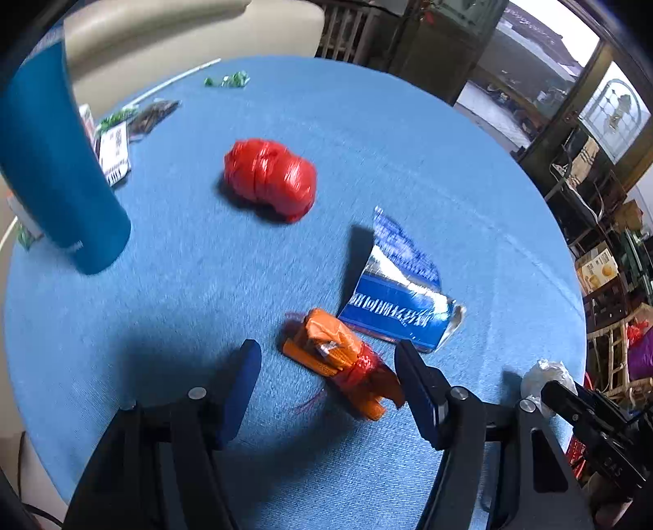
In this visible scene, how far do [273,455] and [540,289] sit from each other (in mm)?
308

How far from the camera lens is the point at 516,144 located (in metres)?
2.212

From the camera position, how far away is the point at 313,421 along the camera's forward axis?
12.1cm

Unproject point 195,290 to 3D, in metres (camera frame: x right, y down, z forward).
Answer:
(-0.080, 0.006, 0.139)

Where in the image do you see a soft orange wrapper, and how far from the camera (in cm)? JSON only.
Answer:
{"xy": [339, 363], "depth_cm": 11.9}

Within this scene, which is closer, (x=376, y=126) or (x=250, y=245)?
(x=250, y=245)

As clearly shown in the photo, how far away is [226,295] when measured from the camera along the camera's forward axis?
0.142 metres

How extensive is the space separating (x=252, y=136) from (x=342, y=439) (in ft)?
0.875

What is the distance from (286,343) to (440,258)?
0.141 m

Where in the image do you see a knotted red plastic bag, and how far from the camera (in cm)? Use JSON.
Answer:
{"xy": [272, 179], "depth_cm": 13.7}

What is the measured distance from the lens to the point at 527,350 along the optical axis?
171mm

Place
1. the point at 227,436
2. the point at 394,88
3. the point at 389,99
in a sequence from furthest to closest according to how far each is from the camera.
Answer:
the point at 394,88 → the point at 389,99 → the point at 227,436

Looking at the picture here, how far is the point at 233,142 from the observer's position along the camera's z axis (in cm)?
20.8

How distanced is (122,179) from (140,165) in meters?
0.024

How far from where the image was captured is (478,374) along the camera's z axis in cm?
15.1

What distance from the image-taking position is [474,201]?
0.811 feet

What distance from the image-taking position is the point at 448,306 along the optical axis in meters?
0.142

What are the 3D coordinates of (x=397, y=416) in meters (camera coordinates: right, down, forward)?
(0.043, 0.081, 0.130)

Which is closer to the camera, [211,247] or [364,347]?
[364,347]
